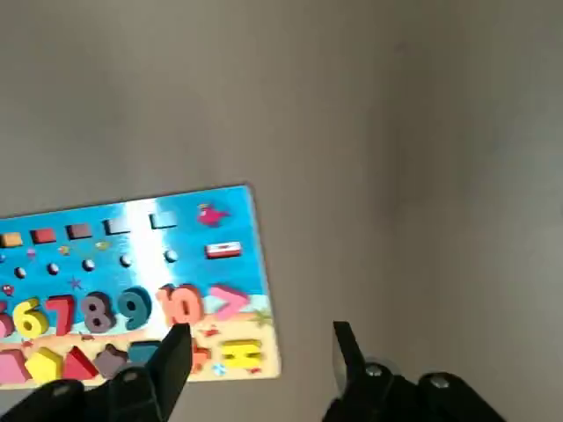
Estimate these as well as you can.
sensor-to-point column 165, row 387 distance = 0.12 m
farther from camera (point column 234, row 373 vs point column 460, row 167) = point column 234, row 373
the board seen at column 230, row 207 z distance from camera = 0.29 m
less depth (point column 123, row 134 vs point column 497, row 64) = point column 497, row 64
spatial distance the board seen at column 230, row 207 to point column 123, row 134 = 0.11 m
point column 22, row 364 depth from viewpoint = 0.35 m
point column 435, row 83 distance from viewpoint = 0.25 m
